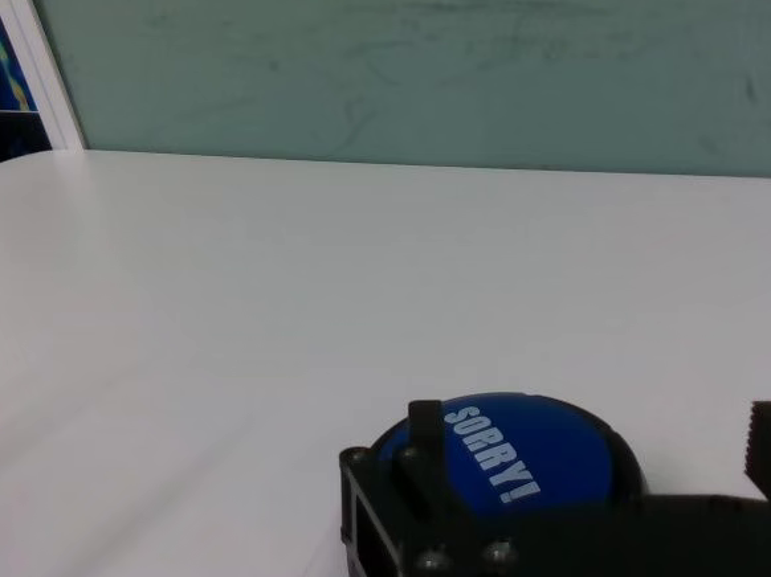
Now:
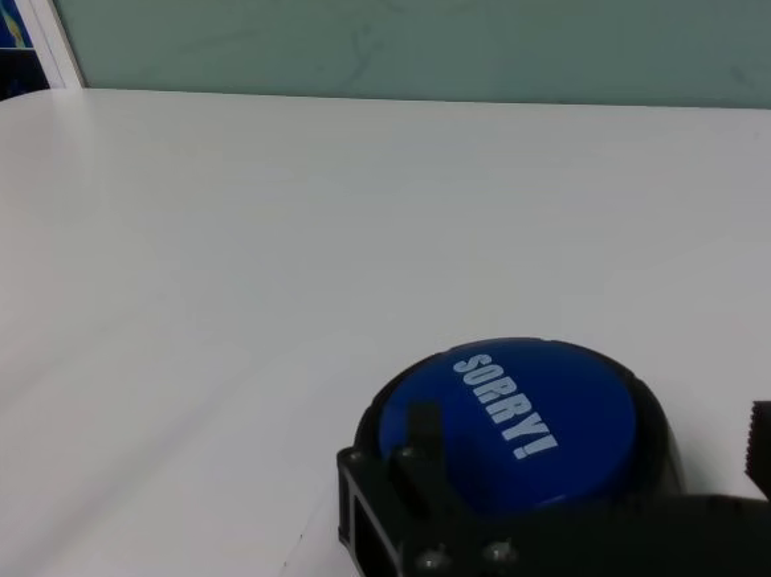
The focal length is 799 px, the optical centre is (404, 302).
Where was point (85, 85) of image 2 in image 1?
[87, 147]
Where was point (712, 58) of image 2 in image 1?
[685, 130]
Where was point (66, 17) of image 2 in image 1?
[71, 83]
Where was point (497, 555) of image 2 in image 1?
on the gripper
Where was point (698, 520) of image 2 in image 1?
on the gripper
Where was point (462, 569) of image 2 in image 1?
on the gripper
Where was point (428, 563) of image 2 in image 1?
on the gripper
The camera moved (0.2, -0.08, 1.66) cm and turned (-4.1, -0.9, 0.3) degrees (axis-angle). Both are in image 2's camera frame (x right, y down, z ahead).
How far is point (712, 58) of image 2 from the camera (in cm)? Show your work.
Match in image 1: (685, 130)
Lens distortion: small
Without the rotation = (685, 130) rotated by (4.1, 0.9, -0.3) degrees = (703, 66)
Shift in x = 703 − 712 = -9 px, too small to triangulate
Estimated depth ≈ 43.7 cm
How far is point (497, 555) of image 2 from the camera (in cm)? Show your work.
Match in image 1: it moves with the camera, so can't triangulate
Estimated depth ≈ 11.1 cm
